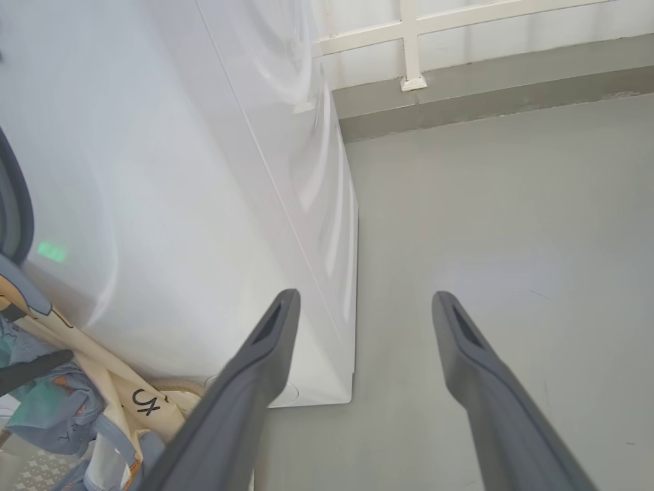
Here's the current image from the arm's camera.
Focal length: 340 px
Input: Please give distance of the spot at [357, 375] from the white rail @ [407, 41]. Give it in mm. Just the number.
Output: 671
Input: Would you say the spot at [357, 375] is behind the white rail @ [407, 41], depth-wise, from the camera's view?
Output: no
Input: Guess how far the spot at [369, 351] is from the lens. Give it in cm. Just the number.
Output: 42.0
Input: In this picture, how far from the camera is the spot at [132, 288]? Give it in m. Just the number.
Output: 0.242
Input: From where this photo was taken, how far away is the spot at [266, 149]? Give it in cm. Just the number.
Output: 21.6
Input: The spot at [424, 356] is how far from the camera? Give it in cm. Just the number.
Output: 39.4
